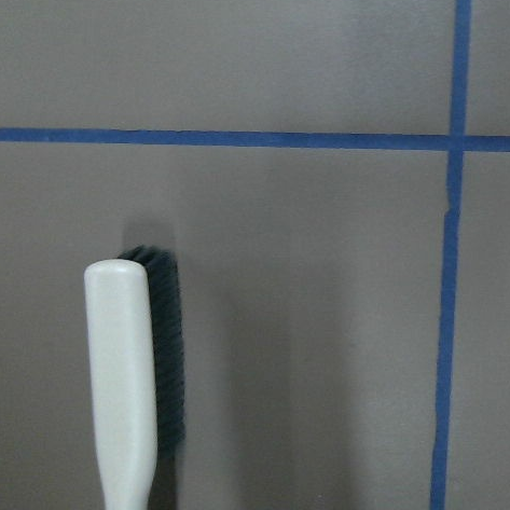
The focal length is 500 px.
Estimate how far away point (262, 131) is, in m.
0.335
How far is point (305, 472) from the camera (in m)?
0.351
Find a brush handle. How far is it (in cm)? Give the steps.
Location: (116, 297)
Endpoints: (92, 386), (155, 382)
Size in pixels = √((155 − 92)² + (386 − 382)²) = 63 px
Physical size ≈ 3.4 cm
Distance = focal length × physical size ÷ size in pixels = 500 × 3.4 ÷ 63 = 27.0 cm
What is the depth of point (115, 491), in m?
0.282
